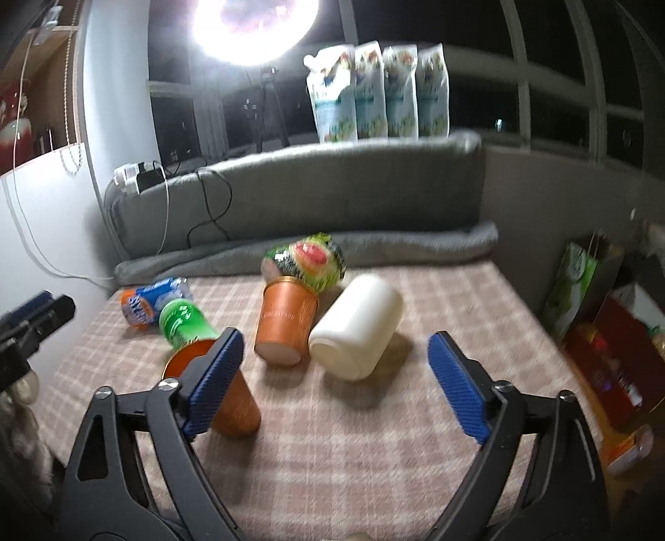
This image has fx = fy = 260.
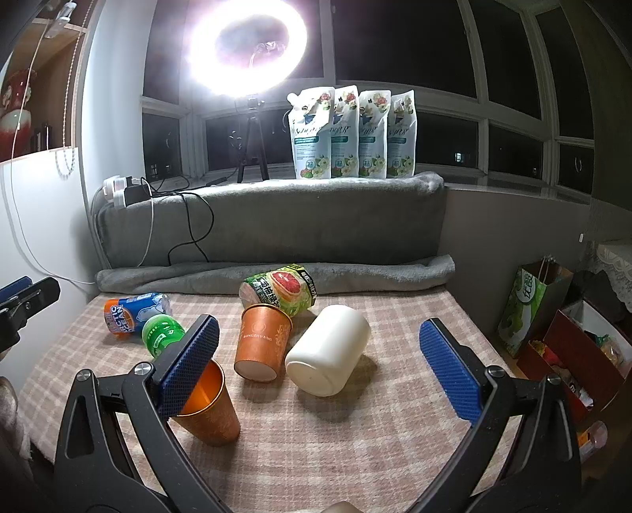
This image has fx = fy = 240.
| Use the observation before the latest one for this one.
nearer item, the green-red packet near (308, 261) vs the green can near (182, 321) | green can |
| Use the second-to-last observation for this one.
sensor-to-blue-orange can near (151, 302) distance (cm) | 32.6 |
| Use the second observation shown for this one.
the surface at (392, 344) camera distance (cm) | 31.6 |
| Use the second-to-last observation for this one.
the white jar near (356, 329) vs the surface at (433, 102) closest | white jar near (356, 329) |
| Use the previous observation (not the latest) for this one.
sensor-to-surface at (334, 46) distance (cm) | 84.0 |
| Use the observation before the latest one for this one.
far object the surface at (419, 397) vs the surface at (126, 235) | surface at (126, 235) |
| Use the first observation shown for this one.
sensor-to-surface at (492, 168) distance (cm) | 38.4 |
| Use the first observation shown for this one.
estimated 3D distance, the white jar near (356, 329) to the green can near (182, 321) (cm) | 20.9 |
